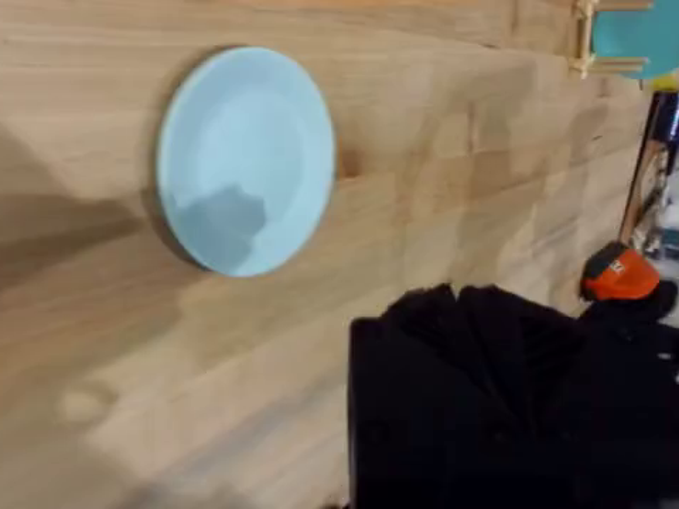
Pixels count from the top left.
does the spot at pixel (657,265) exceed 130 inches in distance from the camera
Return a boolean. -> false
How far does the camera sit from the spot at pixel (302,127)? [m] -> It's 0.283 metres away.
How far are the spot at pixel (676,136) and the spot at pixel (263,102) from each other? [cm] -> Just about 233.0 centimetres.
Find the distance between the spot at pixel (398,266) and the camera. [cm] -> The spot at pixel (398,266) sits about 41.1 centimetres away.
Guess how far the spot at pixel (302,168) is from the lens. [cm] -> That's 29.2 centimetres.
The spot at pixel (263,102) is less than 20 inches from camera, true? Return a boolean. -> true
